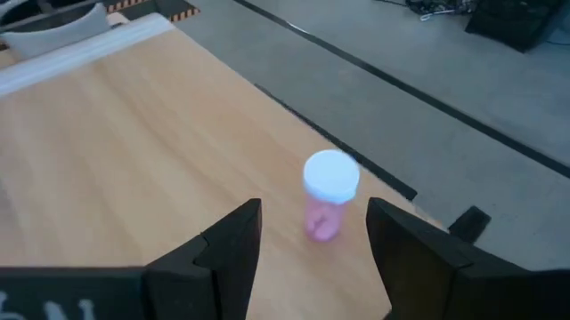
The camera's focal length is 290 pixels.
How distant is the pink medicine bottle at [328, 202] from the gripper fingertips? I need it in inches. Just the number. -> 1.2
